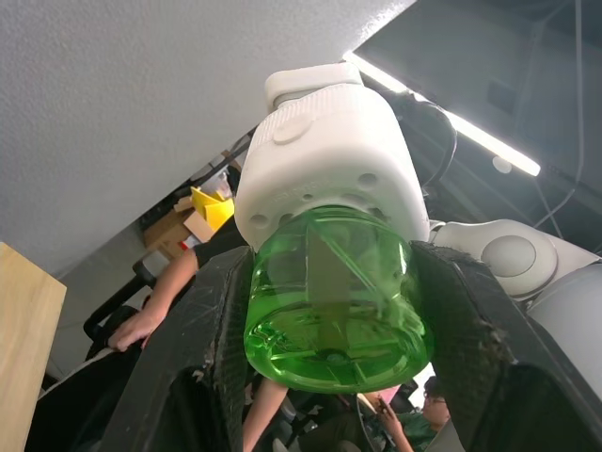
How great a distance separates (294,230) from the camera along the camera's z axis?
0.092 metres

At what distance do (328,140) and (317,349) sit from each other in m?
0.051

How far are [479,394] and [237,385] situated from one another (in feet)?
0.148

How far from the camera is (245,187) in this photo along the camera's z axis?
104mm

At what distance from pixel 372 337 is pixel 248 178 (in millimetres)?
53

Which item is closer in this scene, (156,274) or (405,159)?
(405,159)

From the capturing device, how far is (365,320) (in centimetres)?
7.8

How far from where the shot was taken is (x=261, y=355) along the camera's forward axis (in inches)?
3.45

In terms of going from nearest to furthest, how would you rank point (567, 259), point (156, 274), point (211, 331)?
point (211, 331), point (567, 259), point (156, 274)

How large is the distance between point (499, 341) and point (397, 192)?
0.149ft

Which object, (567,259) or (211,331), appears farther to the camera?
(567,259)

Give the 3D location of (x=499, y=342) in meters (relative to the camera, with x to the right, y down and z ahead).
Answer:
(0.033, 0.020, 0.061)

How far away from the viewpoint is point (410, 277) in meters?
0.085

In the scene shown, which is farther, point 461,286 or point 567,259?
point 567,259

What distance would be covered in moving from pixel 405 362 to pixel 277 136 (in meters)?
0.067

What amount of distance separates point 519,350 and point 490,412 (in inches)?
0.51

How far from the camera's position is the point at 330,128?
0.098 meters

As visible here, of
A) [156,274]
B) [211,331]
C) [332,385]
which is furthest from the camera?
[156,274]

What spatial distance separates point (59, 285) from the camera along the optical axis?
43.5 centimetres

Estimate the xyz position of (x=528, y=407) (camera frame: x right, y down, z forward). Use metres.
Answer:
(0.038, 0.030, 0.061)

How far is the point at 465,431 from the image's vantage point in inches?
2.80

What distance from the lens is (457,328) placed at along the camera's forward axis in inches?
2.81

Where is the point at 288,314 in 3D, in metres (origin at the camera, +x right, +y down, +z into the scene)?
(-0.002, 0.019, 0.079)
